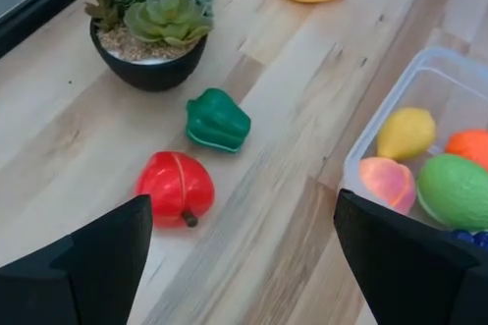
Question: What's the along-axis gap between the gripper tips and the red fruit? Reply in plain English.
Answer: About 105 millimeters along the axis.

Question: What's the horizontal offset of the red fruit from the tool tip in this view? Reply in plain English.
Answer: For the red fruit: 35 millimeters to the left.

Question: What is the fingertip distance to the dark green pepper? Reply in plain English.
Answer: The dark green pepper is 157 millimeters away.

